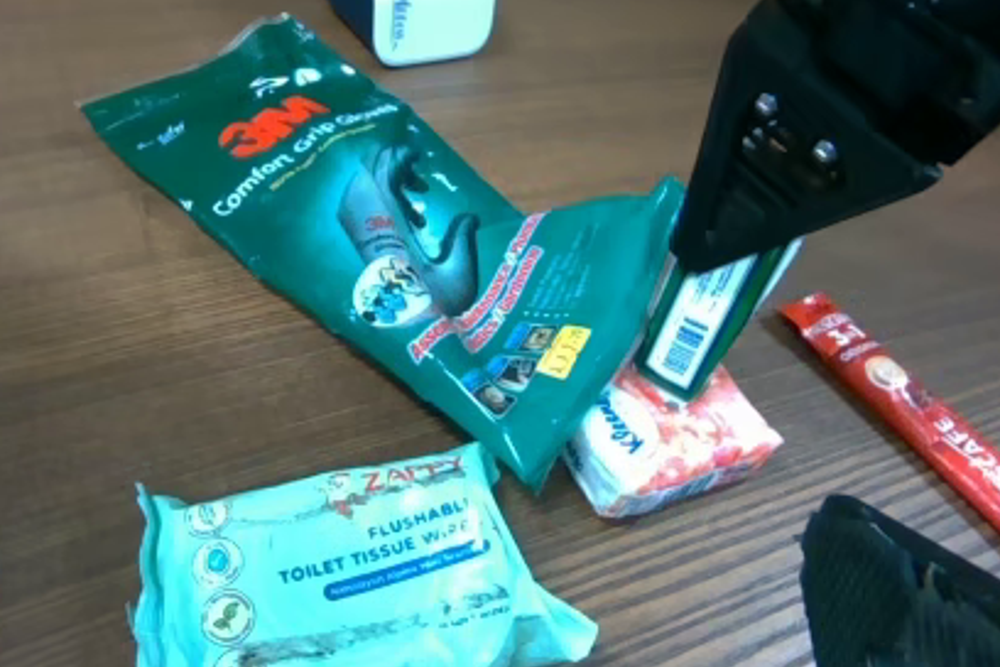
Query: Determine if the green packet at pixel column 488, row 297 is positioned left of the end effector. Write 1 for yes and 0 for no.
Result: 0
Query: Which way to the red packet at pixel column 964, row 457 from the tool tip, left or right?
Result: Right.
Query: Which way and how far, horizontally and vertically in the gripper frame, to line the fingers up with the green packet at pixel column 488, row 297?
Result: Right by 3.8 centimeters, then down by 8.5 centimeters.
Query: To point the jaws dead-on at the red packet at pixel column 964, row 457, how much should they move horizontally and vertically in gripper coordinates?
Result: Right by 22.7 centimeters, then down by 13.6 centimeters.
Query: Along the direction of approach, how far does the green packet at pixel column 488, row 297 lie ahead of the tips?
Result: 21.6 centimeters.
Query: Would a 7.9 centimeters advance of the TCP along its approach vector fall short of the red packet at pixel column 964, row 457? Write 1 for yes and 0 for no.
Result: 1
